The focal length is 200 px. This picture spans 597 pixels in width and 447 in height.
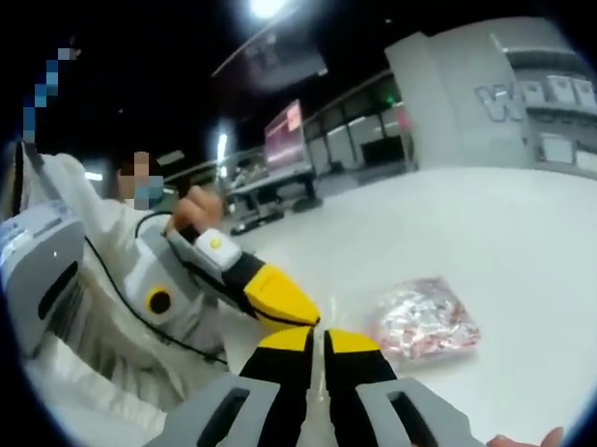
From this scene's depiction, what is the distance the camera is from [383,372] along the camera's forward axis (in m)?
0.060

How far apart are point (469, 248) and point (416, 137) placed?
294.9cm

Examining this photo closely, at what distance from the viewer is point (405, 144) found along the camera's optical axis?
2.554 m

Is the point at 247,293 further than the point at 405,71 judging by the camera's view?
No

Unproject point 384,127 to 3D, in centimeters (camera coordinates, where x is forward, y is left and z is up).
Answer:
(311.7, -149.3, 171.4)

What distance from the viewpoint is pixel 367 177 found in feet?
7.756

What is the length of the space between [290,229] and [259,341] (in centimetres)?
33.2

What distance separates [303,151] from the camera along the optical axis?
65.4 centimetres

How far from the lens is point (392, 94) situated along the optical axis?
2.728m

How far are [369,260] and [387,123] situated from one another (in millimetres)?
3636

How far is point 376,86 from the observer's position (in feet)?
9.475

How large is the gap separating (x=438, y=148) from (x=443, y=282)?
9.570ft

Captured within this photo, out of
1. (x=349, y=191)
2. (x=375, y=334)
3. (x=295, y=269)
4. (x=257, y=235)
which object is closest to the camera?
(x=375, y=334)

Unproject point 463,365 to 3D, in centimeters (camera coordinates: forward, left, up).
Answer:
(6.6, -9.3, -8.1)

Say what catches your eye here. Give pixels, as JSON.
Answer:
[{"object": "white desk", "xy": [531, 246]}]

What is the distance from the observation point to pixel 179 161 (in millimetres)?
3667

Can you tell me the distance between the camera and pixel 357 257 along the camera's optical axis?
0.247 metres

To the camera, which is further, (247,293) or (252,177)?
(252,177)
